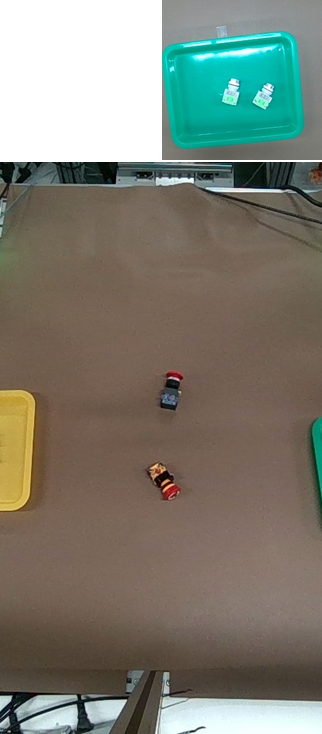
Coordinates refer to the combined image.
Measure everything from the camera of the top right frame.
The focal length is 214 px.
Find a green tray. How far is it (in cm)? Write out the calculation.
Pixel: (192, 129)
Endpoints: (166, 98), (300, 83)
Size in pixels = √((300 - 166)² + (98 - 83)²) = 135 px
True size ≈ 33.1 cm
Distance = focal length · true size / size in pixels = 214 · 33.1 / 135 = 52.5 cm
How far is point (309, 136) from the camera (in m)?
0.551
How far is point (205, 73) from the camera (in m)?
0.550
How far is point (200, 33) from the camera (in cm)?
54.6
